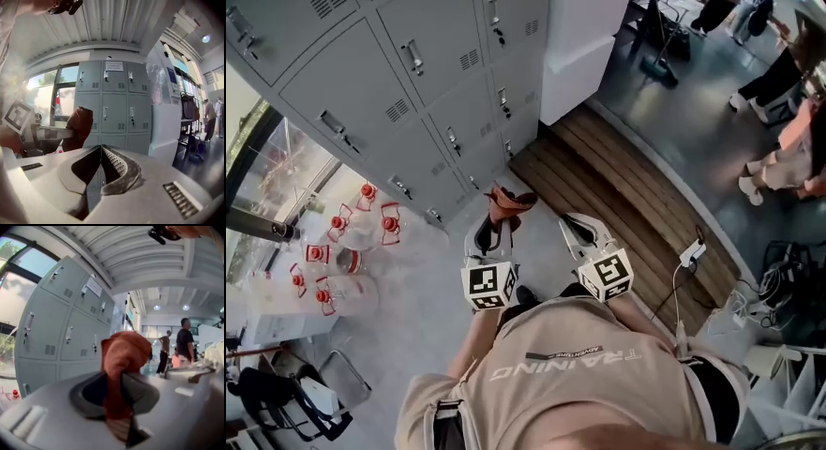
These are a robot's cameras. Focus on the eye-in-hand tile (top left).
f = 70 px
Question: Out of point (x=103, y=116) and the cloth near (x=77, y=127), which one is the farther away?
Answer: Point (x=103, y=116)

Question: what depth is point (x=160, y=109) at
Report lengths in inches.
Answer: Approximately 27.8 in

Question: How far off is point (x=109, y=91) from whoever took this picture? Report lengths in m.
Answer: Approximately 0.702 m

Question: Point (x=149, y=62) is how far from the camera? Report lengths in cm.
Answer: Approximately 133.5 cm

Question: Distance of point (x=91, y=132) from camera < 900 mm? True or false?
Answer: True

